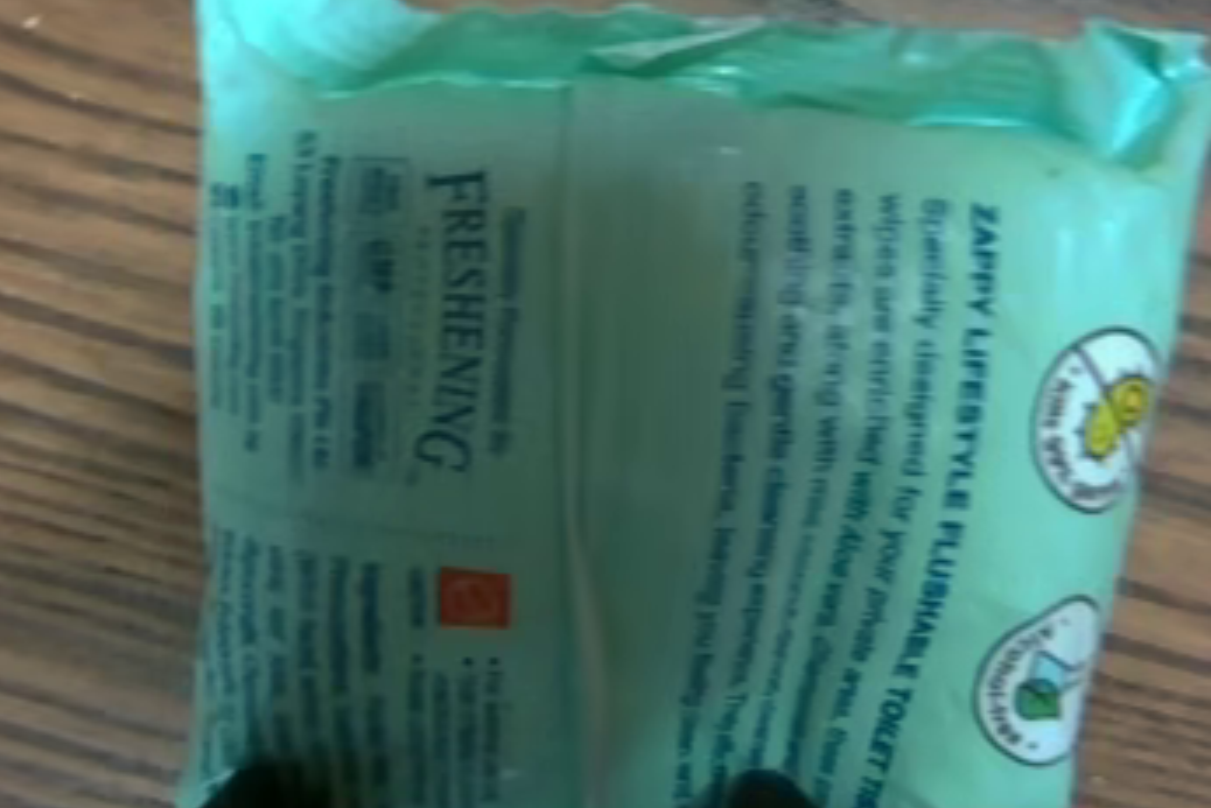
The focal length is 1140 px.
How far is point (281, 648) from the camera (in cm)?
8.5
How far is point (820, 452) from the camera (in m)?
0.076
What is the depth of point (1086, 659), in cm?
8.1
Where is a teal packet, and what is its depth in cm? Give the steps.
Location: (687, 295)
Edge pixels: (202, 451), (1111, 595)
Apparent size = sqrt((1111 - 202)^2 + (595 - 451)^2) = 920 px
Real size: about 6.5 cm
Distance = focal length * real size / apparent size = 1140 * 6.5 / 920 = 8.1 cm
